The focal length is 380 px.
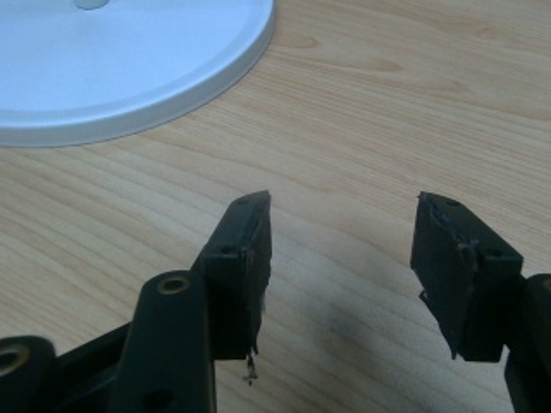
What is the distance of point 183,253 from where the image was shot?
5.73 inches

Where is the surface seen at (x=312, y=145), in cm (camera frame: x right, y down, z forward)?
(1.8, -2.8, 17.4)

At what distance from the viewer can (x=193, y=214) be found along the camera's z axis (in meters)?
0.155

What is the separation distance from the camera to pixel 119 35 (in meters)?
0.208

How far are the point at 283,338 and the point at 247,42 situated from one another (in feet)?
0.494

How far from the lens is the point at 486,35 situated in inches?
8.56

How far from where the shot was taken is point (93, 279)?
141mm

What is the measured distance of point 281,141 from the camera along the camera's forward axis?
17.5 centimetres

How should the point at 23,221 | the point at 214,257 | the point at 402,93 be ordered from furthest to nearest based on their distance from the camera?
the point at 402,93 → the point at 23,221 → the point at 214,257

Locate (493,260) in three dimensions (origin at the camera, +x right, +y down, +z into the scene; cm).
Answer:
(4.0, 1.0, 6.6)

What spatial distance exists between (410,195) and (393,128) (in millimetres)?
40

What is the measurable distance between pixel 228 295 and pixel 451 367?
3.45 inches

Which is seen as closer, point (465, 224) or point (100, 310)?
point (465, 224)

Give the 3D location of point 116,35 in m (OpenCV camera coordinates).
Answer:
(-0.085, -0.093, 0.208)

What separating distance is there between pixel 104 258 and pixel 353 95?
138 millimetres

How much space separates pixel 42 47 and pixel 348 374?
8.56 inches

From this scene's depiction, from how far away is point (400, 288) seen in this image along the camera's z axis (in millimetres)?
134

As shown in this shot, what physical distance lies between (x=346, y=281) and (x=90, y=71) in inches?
6.31

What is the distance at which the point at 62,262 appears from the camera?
0.146m

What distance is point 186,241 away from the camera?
0.487ft

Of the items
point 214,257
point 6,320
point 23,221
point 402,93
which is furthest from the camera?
point 402,93

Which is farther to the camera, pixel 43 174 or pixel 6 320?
pixel 43 174
